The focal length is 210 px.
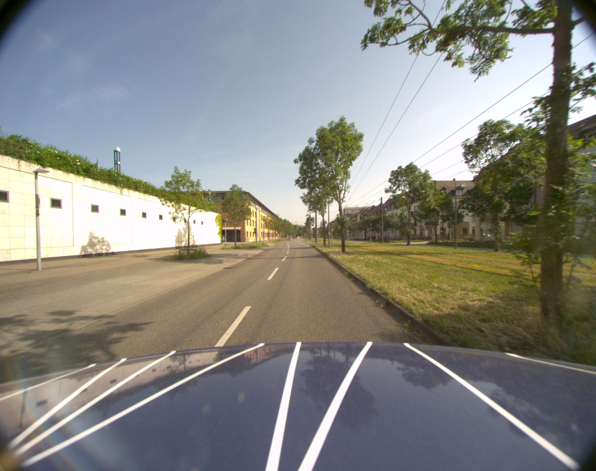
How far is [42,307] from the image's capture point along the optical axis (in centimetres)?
522

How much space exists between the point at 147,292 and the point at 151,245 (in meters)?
17.5

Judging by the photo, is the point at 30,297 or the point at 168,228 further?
the point at 168,228

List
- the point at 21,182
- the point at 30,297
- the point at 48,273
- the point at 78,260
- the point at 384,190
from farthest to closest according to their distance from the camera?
the point at 384,190
the point at 78,260
the point at 21,182
the point at 48,273
the point at 30,297

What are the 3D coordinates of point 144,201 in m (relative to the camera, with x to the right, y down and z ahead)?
(-14.95, -3.48, 20.20)

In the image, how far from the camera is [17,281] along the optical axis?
781cm

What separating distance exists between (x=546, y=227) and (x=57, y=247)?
68.2 ft

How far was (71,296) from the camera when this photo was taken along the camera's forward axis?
6179mm

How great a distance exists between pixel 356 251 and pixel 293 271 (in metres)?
9.56

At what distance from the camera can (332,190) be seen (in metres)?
16.0

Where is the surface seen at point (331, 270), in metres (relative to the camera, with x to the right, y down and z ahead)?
(1.51, 1.54, 9.76)

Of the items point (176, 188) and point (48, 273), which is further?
point (176, 188)

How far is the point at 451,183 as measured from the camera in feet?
196

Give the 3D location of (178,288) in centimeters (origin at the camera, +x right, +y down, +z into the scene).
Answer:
(-421, 176, 728)

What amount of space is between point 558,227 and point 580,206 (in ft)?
0.89

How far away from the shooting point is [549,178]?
8.08 feet

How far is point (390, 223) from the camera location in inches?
2249

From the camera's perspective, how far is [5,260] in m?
10.7

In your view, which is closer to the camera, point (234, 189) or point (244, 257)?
point (244, 257)

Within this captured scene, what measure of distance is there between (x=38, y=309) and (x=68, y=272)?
20.9 feet

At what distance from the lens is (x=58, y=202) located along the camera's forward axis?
13.0 m

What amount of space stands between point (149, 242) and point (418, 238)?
183 ft

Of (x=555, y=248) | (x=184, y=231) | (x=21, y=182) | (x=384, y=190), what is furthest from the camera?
(x=384, y=190)
